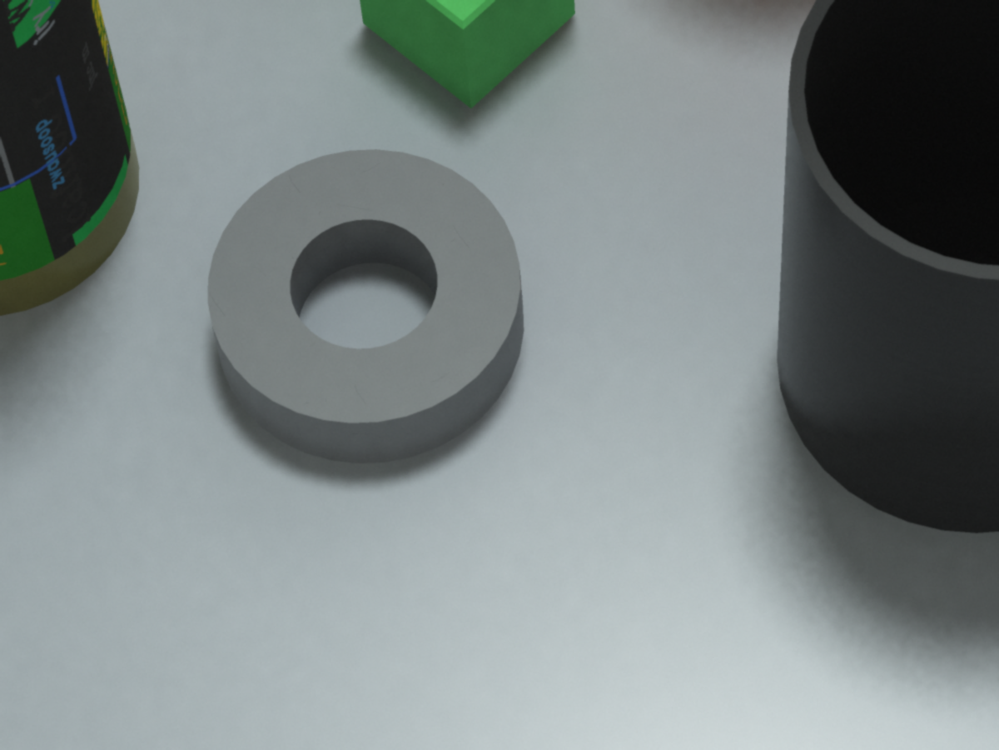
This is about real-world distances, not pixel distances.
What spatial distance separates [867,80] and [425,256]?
0.353 ft

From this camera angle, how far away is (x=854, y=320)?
2.354 ft

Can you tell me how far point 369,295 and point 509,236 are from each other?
0.04 meters

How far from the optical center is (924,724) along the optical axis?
0.76 metres

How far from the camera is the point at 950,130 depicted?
78.4 cm

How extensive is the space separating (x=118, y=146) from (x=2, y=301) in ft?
0.14

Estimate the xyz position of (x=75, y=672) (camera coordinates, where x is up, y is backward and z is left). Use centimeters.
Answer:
(-6.3, -76.9, 8.9)

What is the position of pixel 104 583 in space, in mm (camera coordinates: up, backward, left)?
(-44, -779, 84)

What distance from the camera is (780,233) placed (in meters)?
0.81

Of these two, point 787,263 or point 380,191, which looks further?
point 380,191

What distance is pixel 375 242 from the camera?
31.68 inches

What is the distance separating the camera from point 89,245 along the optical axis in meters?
0.81

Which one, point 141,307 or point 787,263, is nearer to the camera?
point 787,263

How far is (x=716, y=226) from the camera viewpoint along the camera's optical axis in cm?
81.3

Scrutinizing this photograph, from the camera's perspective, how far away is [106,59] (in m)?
0.78

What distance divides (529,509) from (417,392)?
35 mm

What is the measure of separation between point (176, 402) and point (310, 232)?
47mm

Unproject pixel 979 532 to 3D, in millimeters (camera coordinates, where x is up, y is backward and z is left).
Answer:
(-33, -775, -102)

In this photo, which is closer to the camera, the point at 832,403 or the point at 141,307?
the point at 832,403

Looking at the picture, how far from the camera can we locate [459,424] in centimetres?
78.8

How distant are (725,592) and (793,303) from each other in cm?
6.6
